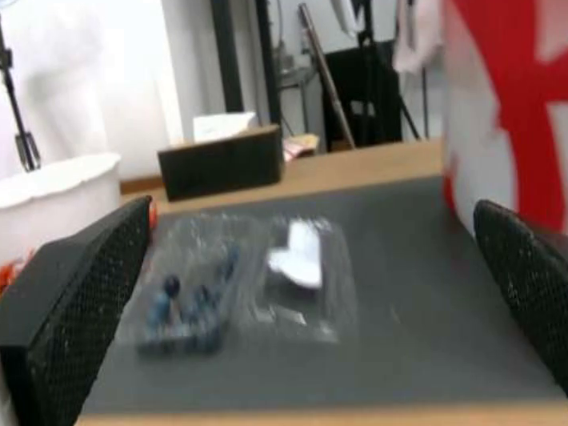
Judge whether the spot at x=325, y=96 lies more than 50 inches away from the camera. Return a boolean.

True

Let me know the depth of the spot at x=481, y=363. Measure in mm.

272 millimetres

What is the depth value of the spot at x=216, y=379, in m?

0.312 metres

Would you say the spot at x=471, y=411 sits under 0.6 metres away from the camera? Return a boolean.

True

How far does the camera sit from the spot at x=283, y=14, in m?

2.663 metres

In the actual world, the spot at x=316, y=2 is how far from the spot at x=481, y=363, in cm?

262.5 centimetres

